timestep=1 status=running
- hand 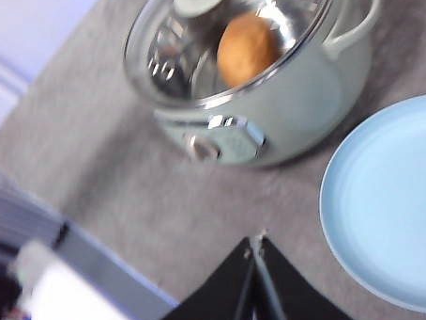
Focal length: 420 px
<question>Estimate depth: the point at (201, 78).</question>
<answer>From the lens, the point at (201, 78) is about 522 millimetres away.</answer>
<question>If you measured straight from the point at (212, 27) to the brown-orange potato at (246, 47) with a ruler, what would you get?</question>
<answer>The distance of the point at (212, 27) from the brown-orange potato at (246, 47) is about 100 millimetres.</answer>
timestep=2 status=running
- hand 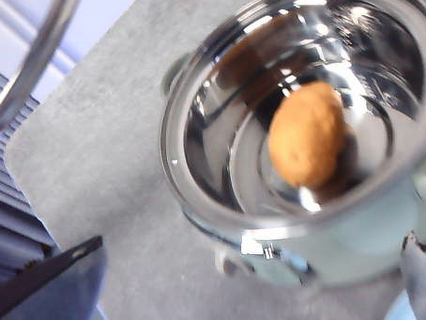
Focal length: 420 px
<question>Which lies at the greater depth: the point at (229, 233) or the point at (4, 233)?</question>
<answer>Of the point at (229, 233) and the point at (4, 233), the more remote from the camera is the point at (4, 233).</answer>
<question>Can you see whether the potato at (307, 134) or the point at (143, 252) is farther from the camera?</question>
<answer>Between the potato at (307, 134) and the point at (143, 252), the object deeper in the scene is the point at (143, 252).</answer>
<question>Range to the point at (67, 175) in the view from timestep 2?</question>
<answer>From where the picture was taken, the point at (67, 175) in the view from timestep 2 is about 639 millimetres away.</answer>
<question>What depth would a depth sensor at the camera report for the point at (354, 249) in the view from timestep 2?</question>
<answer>The point at (354, 249) in the view from timestep 2 has a depth from the camera of 285 millimetres.</answer>
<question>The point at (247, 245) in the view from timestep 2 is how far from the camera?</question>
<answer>The scene depth at the point at (247, 245) in the view from timestep 2 is 297 millimetres.</answer>
